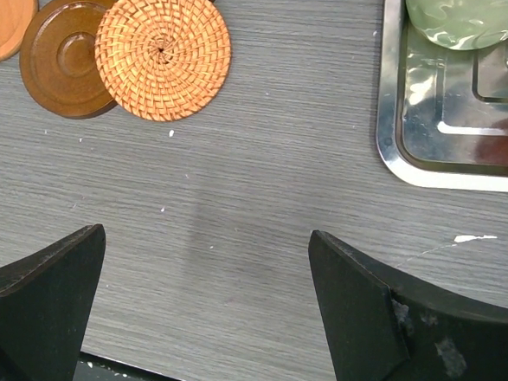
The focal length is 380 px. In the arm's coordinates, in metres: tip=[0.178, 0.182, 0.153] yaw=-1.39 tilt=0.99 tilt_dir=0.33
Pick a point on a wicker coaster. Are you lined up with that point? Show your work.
Wicker coaster: at (163, 47)
Where the gripper would land if lowered straight down: (247, 235)
Error right in the picture ~ -0.062 m
Error up in the picture ~ 0.148 m
Picture right, in the arm's axes = (cos(yaw), sin(yaw)) = (cos(-1.39), sin(-1.39)) = (0.180, -0.984)
Picture up, in the arm's axes = (-sin(yaw), cos(yaw)) = (0.984, 0.180)
Move = error right * picture right + error up * picture up = -0.062 * (0.180, -0.984) + 0.148 * (0.984, 0.180) = (0.134, 0.088) m
Target = tip + move = (0.178, 0.182) + (0.134, 0.088) = (0.312, 0.270) m
Distance to move = sqrt(0.134**2 + 0.088**2) = 0.160 m
Lined up (within 0.02 m)? 0.160 >= 0.02, so no
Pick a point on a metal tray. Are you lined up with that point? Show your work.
Metal tray: at (469, 101)
Where the gripper would land if lowered straight down: (247, 235)
Error right in the picture ~ 0.160 m
Error up in the picture ~ 0.096 m
Picture right, in the arm's axes = (cos(yaw), sin(yaw)) = (cos(-1.39), sin(-1.39)) = (0.180, -0.984)
Picture up, in the arm's axes = (-sin(yaw), cos(yaw)) = (0.984, 0.180)
Move = error right * picture right + error up * picture up = 0.160 * (0.180, -0.984) + 0.096 * (0.984, 0.180) = (0.123, -0.140) m
Target = tip + move = (0.178, 0.182) + (0.123, -0.140) = (0.301, 0.042) m
Distance to move = sqrt(0.123**2 + (-0.140)**2) = 0.186 m
Lined up (within 0.02 m)? 0.186 >= 0.02, so no
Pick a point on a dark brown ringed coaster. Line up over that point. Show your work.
Dark brown ringed coaster: at (61, 80)
Where the gripper would land if lowered straight down: (247, 235)
Error right in the picture ~ -0.156 m
Error up in the picture ~ 0.131 m
Picture right, in the arm's axes = (cos(yaw), sin(yaw)) = (cos(-1.39), sin(-1.39)) = (0.180, -0.984)
Picture up, in the arm's axes = (-sin(yaw), cos(yaw)) = (0.984, 0.180)
Move = error right * picture right + error up * picture up = -0.156 * (0.180, -0.984) + 0.131 * (0.984, 0.180) = (0.101, 0.177) m
Target = tip + move = (0.178, 0.182) + (0.101, 0.177) = (0.279, 0.359) m
Distance to move = sqrt(0.101**2 + 0.177**2) = 0.204 m
Already lined up (within 0.02 m)? 0.204 >= 0.02, so no
